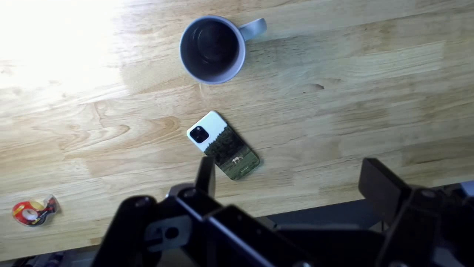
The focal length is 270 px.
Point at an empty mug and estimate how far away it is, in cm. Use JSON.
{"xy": [212, 49], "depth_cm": 46.0}
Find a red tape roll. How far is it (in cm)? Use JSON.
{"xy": [33, 212], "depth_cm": 57.5}
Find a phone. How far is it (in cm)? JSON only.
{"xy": [226, 145], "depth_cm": 53.3}
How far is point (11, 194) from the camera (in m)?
0.569
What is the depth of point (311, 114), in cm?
52.5
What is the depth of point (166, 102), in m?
0.502
